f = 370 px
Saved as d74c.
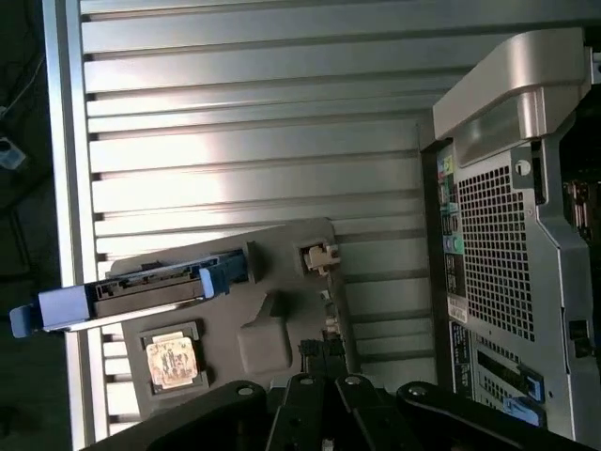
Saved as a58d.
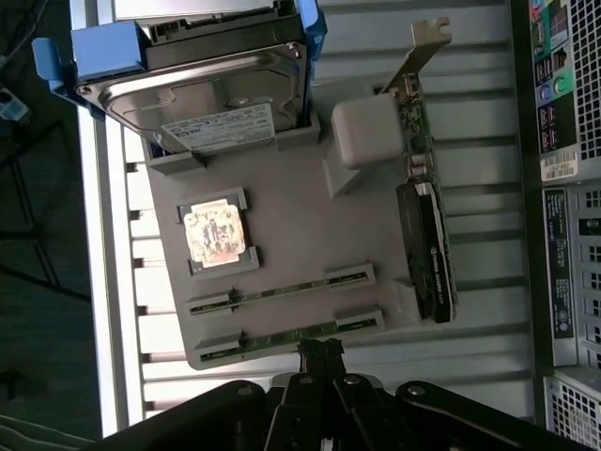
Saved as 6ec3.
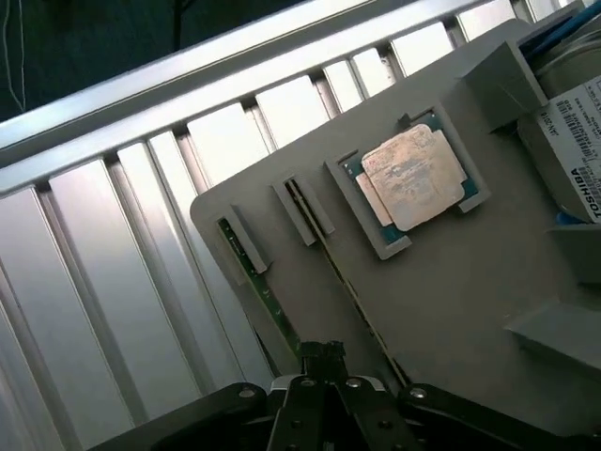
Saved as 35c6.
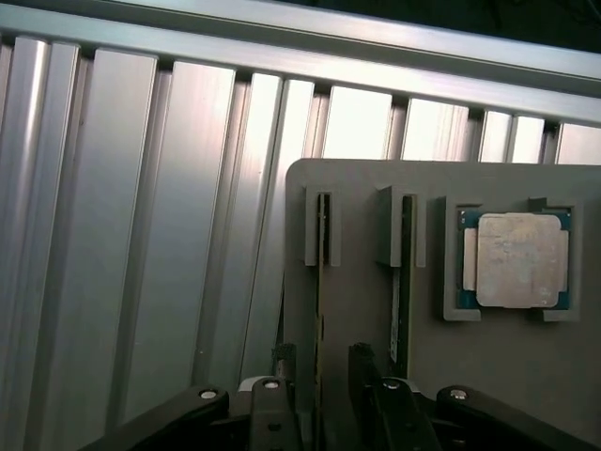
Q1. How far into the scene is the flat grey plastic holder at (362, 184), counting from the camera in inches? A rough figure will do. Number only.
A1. 7

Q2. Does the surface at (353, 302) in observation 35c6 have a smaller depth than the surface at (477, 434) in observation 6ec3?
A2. no

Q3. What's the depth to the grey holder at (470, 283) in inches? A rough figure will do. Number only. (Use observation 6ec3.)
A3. 8

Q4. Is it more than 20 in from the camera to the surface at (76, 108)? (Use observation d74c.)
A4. no

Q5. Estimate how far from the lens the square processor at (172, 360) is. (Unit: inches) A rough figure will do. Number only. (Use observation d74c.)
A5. 13

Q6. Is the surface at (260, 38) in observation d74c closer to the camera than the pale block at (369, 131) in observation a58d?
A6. no

